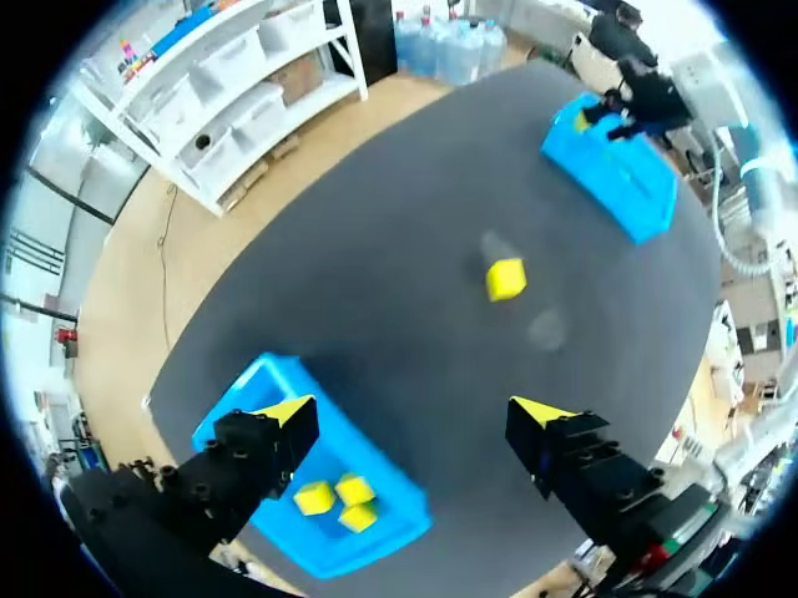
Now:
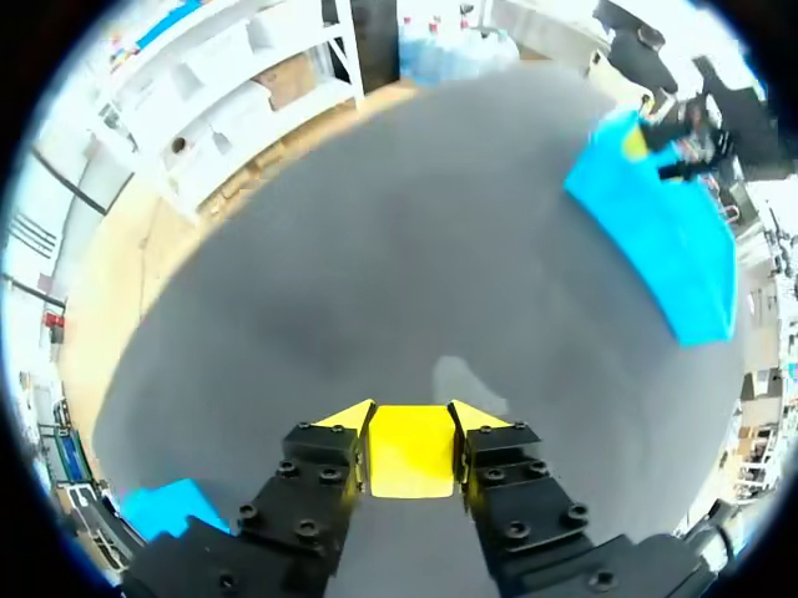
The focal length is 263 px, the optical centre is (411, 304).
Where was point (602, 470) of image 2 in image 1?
[597, 317]
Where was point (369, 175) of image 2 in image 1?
[428, 147]
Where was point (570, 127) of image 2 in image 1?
[547, 112]
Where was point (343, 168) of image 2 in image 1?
[410, 143]
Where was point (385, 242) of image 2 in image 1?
[446, 182]
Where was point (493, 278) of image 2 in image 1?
[506, 199]
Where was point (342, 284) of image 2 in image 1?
[425, 203]
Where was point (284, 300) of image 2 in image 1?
[390, 214]
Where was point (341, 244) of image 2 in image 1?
[420, 184]
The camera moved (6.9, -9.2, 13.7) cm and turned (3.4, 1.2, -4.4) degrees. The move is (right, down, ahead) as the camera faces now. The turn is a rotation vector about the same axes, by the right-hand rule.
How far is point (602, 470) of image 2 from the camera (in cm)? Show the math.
Same point in image 1: (597, 317)
Lens distortion: too large to triangulate
Estimated depth ≈ 14.7 cm
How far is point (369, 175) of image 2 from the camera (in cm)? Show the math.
Same point in image 1: (428, 147)
Lens distortion: too large to triangulate
Estimated depth ≈ 20.4 cm
